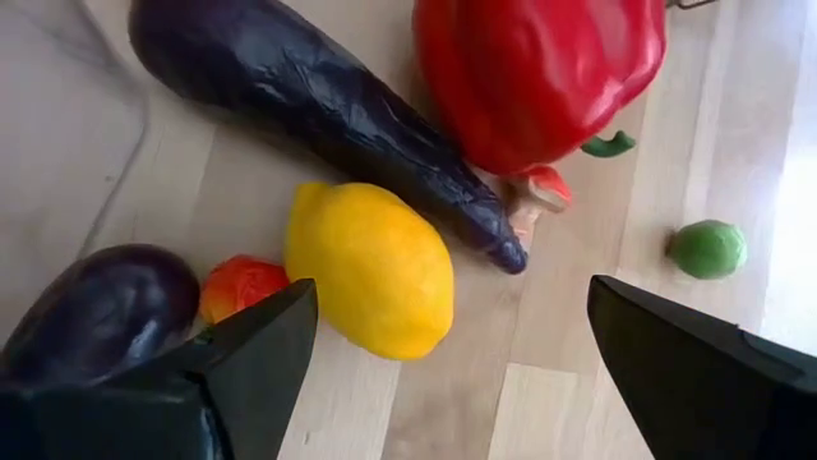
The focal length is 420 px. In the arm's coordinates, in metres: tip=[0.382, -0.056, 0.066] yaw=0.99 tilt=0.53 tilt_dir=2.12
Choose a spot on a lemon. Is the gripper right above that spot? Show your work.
Lemon: pixel (370, 267)
Going straight down, the gripper lands at: (421, 296)
Offset right in the picture ≈ -0.016 m
Offset up in the picture ≈ 0.010 m
Picture right, in the arm's axes = (cos(yaw), sin(yaw)) = (cos(0.99), sin(0.99)) = (0.549, 0.836)
Picture up, in the arm's axes = (-sin(yaw), cos(yaw)) = (-0.836, 0.549)
Move = offset right * picture right + offset up * picture up = -0.016 * (0.549, 0.836) + 0.010 * (-0.836, 0.549) = (-0.017, -0.008) m
New position = tip + move = (0.382, -0.056) + (-0.017, -0.008) = (0.365, -0.064) m
Length of the move = sqrt((-0.017)^2 + (-0.008)^2) = 0.019 m
Lined up (within 0.02 m)? 0.019 < 0.02, so yes
